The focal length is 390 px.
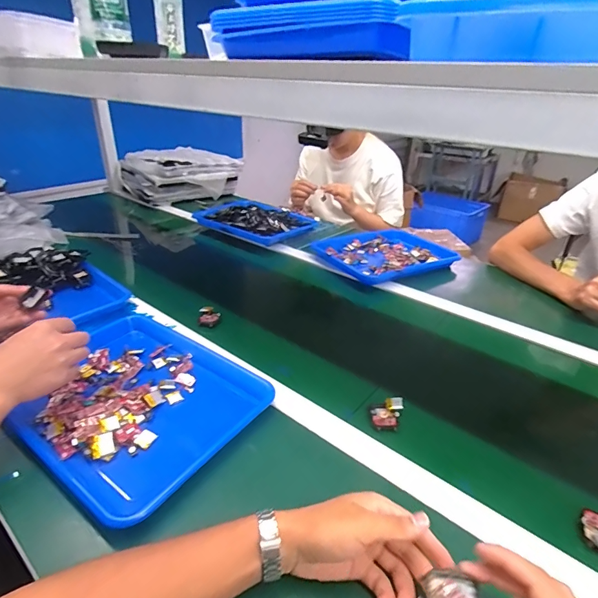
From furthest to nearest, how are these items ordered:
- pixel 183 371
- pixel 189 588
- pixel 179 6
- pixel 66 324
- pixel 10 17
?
pixel 179 6
pixel 10 17
pixel 183 371
pixel 66 324
pixel 189 588

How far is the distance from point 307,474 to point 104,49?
0.714 m

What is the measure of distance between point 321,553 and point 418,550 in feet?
0.289

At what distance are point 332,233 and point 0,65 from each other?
831 millimetres

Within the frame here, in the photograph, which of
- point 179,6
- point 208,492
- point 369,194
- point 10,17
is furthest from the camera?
point 369,194

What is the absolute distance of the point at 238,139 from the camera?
7.367ft

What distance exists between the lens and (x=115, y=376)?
1.833 feet

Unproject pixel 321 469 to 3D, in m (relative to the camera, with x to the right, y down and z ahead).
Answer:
(0.028, 0.214, 0.489)

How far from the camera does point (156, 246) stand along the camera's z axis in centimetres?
137.1

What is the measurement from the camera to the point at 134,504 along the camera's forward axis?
1.290ft

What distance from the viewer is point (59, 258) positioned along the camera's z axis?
80.2 cm

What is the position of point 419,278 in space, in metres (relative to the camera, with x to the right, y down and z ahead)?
(0.297, -0.052, 0.959)

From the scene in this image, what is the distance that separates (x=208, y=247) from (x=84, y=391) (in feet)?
3.096

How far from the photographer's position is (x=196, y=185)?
4.392 feet

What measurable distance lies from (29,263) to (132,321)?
286 millimetres

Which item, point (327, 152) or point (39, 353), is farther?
point (327, 152)

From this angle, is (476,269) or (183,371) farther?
(476,269)

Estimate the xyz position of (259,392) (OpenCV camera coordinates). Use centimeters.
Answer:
(-5.2, 12.5, 52.2)

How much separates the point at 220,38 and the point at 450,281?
73.0cm

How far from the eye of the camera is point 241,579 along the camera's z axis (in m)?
0.316

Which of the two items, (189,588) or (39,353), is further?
(39,353)

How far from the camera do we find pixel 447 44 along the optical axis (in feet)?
1.066

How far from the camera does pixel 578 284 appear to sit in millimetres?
790
